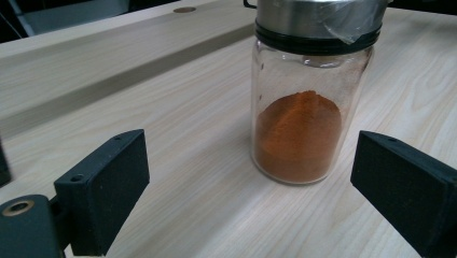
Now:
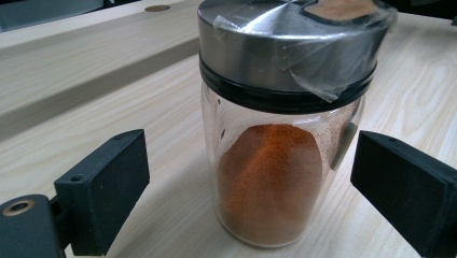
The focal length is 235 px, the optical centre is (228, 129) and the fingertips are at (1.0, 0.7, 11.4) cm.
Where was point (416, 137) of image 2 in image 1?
[424, 112]
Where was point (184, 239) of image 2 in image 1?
[228, 179]
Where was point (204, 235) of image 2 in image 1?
[244, 177]
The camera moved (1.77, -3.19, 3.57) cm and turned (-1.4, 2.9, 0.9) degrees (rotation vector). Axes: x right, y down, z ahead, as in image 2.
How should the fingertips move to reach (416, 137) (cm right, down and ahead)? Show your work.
Same point in image 1: (424, 112)
Lens distortion: small
Corrected for the turn = (424, 112) rotated by (1.4, -2.9, -0.9) degrees = (405, 104)
Parallax in y = 104 - 137 = -33 px
Pixels from centre = 104 - 129 = -25 px
Depth = (focal length * move down - pixels from centre * move ahead) / parallax = (235 * (-3.19) - (-25) * 3.57) / (-33) = (-749.65 - (-89.25)) / (-33) = -660.4 / (-33) = 20.0 cm
Right of the camera ≈ 16.2 cm
Down from the camera ≈ 0.7 cm
Offset = (right, down, depth) - fingertips = (16.2, 0.7, 20.0) - (1.0, 0.7, 11.4) = (15.2, 0.0, 8.6) cm
Between the fingers? no
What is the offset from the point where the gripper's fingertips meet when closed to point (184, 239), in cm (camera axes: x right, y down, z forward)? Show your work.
Same point in image 1: (228, 179)
Lens distortion: small
Corrected for the turn = (228, 179) rotated by (1.4, -2.9, -0.9) degrees = (217, 173)
Parallax in y = 173 - 239 = -66 px
Pixels from centre = 173 - 129 = 44 px
Depth = (focal length * move down - pixels from centre * move ahead) / parallax = (235 * (-3.19) - 44 * 3.57) / (-66) = (-749.65 - 157.08) / (-66) = -906.73 / (-66) = 13.7 cm
Right of the camera = (x - centre x) * depth / focal length = (184 - 228) * 13.7 / 235 = -2.6 cm
Down from the camera = (y - centre y) * depth / focal length = (239 - 129) * 13.7 / 235 = 6.4 cm
Offset = (right, down, depth) - fingertips = (-2.6, 6.4, 13.7) - (1.0, 0.7, 11.4) = (-3.6, 5.7, 2.3) cm
Between the fingers? no
